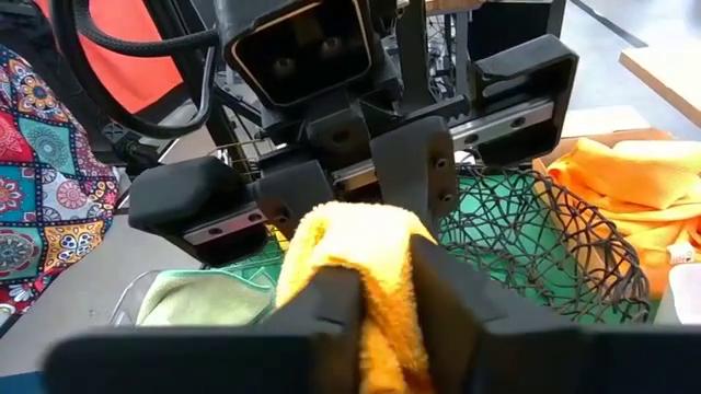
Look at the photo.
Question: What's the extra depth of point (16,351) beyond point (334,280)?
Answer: Something like 157.7 centimeters.

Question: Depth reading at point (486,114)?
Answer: That's 15.3 centimeters.

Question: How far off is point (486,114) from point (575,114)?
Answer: ~70.0 centimeters

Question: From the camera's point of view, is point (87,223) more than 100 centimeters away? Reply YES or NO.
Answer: YES

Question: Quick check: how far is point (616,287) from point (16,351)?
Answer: That's roughly 232.0 centimeters.

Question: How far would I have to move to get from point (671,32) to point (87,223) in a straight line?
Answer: It comes to 475.2 centimeters.

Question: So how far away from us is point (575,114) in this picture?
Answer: It's about 71.2 centimeters away.

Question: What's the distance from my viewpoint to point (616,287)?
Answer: Roughly 34.7 centimeters from the viewpoint.

